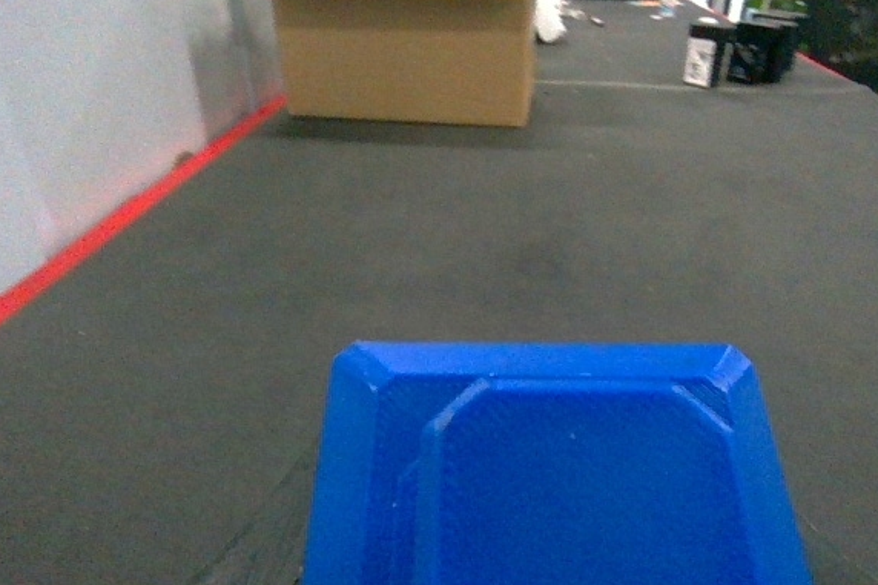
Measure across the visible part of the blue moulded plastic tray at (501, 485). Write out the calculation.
Physical size ≈ 4.9 cm
Edge pixels: (316, 485), (783, 485)
Size in pixels = 783 - 316 = 467 px
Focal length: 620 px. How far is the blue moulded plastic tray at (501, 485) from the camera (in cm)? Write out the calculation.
Distance from the camera = focal length · physical size / size in pixels = 620 · 4.9 / 467 = 6.5 cm
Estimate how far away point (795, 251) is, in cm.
74.5
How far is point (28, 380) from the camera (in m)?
0.542
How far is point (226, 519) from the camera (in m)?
0.417
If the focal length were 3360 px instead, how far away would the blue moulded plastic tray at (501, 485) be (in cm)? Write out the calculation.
Distance from the camera = focal length · physical size / size in pixels = 3360 · 4.9 / 467 = 35.3 cm
